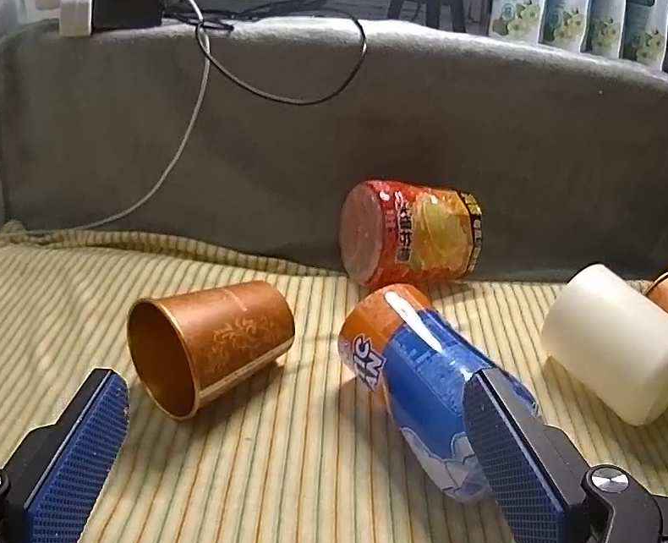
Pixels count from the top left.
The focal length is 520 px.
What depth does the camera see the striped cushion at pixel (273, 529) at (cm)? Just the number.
23.1
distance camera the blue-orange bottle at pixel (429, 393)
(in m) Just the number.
0.250
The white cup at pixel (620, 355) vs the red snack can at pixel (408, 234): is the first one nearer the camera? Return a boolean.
true
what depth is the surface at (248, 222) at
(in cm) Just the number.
46.7
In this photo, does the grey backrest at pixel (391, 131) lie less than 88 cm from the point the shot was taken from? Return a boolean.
true
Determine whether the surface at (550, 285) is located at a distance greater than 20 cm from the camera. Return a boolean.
true
